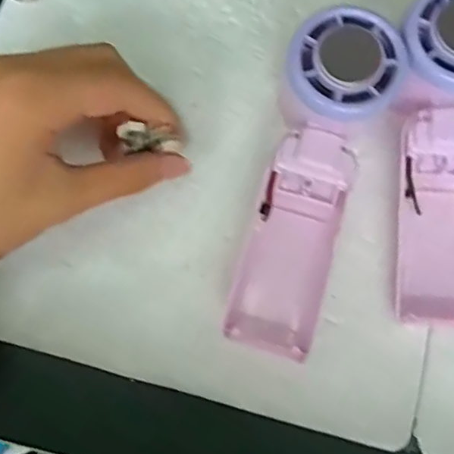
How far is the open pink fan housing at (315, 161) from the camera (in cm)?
27.5
